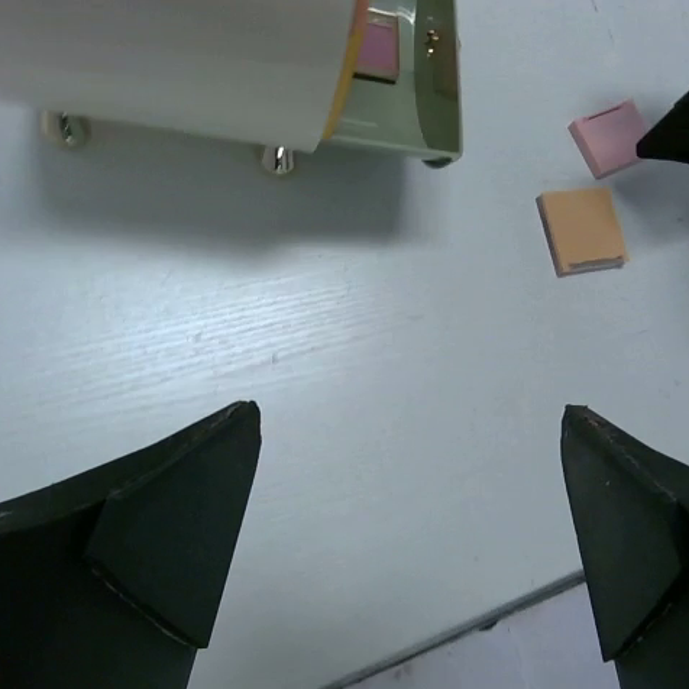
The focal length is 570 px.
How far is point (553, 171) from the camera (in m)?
0.475
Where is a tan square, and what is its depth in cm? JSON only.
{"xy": [581, 229], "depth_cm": 46.2}
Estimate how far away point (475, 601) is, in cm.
38.4
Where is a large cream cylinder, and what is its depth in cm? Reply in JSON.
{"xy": [162, 51], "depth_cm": 19.1}
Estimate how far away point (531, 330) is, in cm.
43.8
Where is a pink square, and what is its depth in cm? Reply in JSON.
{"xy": [607, 138], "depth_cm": 49.4}
